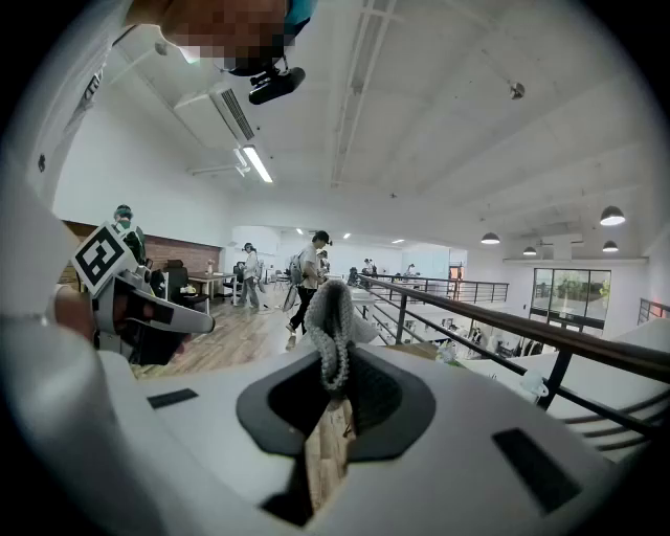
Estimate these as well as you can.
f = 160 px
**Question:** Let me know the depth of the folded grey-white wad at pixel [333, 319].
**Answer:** About 10 centimetres

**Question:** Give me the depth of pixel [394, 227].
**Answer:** About 433 centimetres

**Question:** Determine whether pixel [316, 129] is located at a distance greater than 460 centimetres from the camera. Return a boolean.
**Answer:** False

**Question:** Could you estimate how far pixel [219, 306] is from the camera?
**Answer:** About 321 centimetres

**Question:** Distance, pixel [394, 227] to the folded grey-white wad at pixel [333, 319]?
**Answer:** About 467 centimetres

